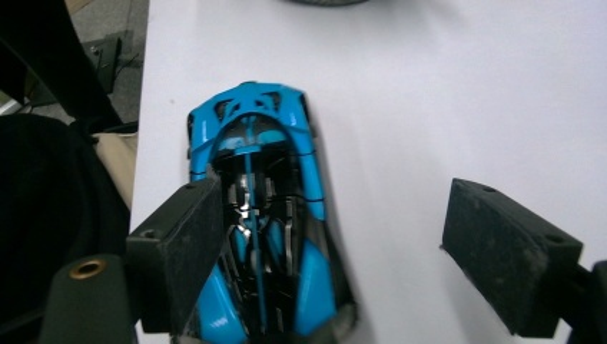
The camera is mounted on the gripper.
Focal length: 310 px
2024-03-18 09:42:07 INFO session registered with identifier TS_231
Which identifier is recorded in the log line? The identifier recorded in the log line is TS_231.
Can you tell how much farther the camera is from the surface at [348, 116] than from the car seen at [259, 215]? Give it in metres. 0.057 m
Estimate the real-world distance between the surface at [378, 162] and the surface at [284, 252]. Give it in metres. 0.079 m
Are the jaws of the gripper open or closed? Open
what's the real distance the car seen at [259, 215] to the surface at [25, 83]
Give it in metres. 1.440 m
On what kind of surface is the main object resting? It is resting on a plain white tabletop.
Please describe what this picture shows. The picture shows a blue and black toy car on a white surface, viewed between the dark jaws of a gripper.
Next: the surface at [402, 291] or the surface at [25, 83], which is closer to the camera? the surface at [402, 291]
